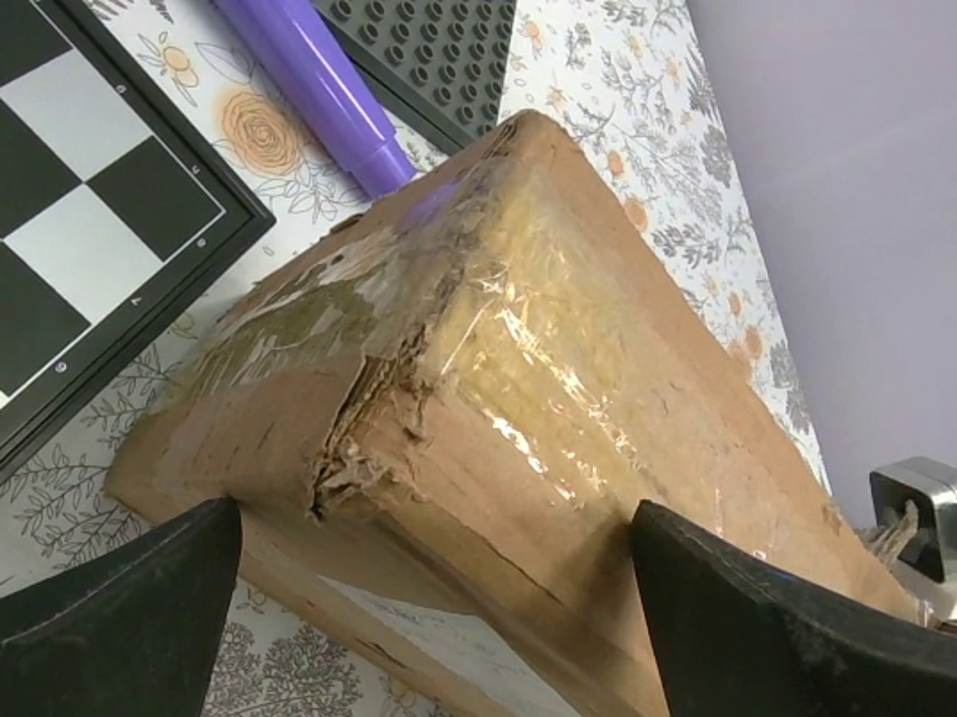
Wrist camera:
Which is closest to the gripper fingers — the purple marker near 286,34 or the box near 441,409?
Nearer: the box
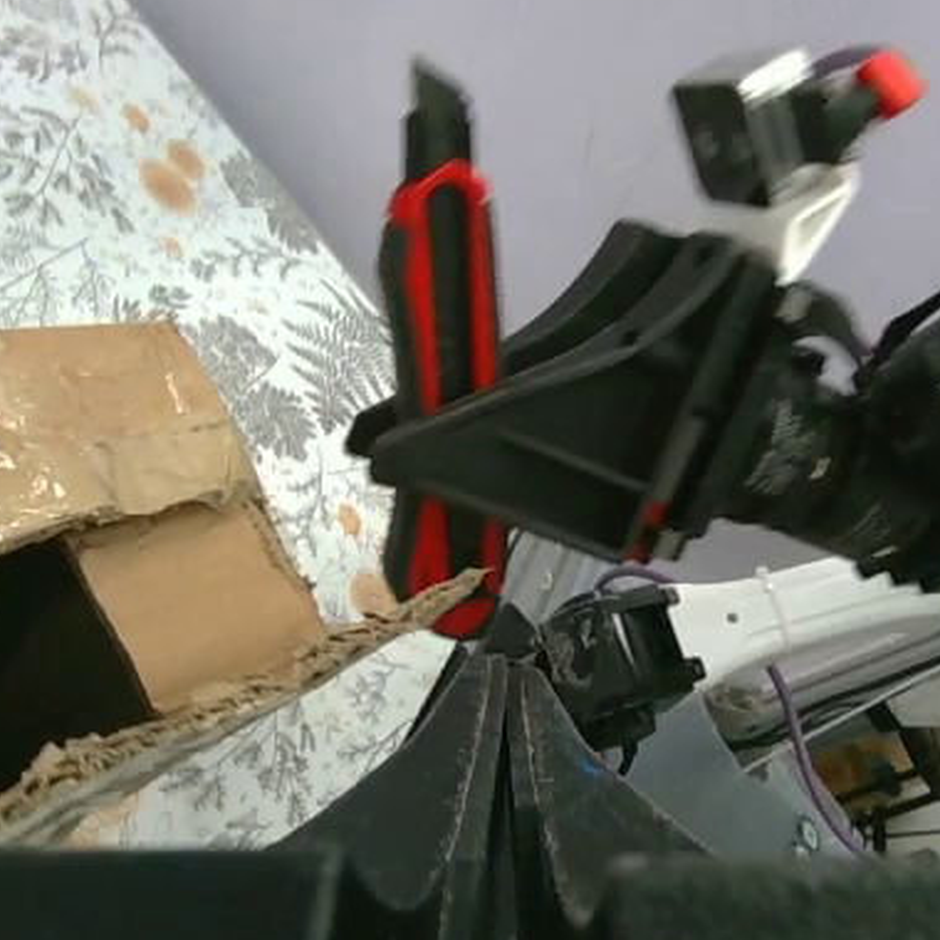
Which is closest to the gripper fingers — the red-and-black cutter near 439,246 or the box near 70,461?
Nearer: the box
